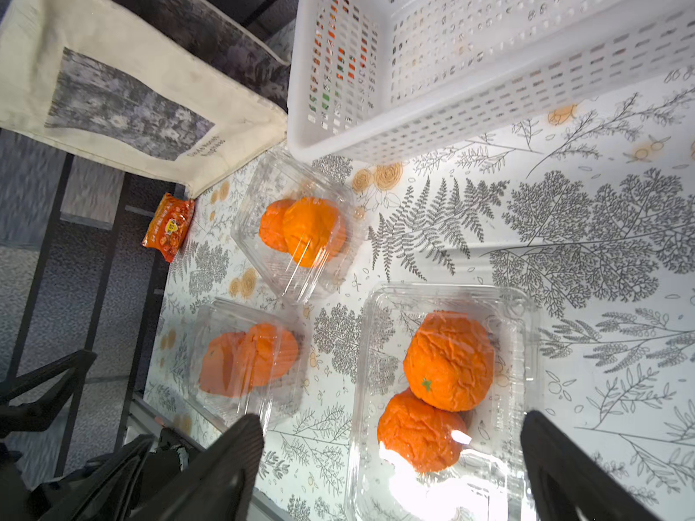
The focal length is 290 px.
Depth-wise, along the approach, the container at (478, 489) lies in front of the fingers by 7.0 centimetres.
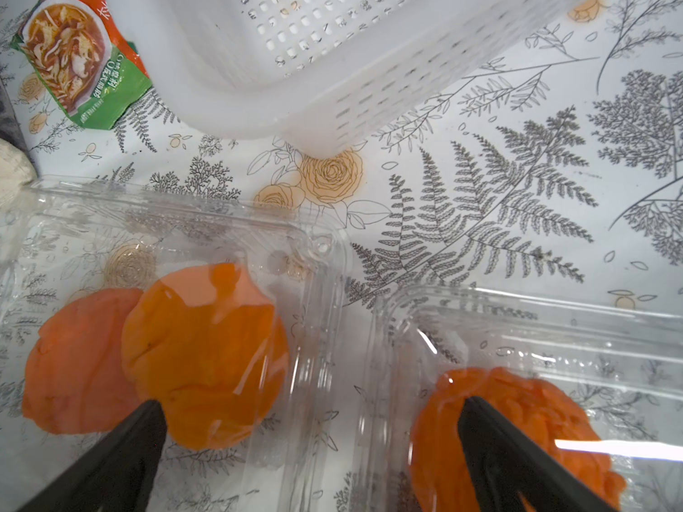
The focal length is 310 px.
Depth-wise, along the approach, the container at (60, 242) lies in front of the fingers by 13.3 centimetres.
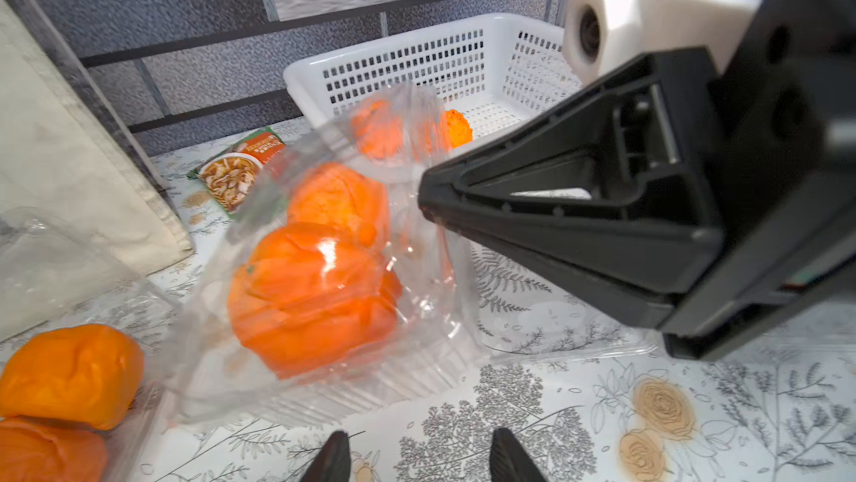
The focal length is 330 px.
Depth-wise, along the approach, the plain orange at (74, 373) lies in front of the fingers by 8.2 centimetres.
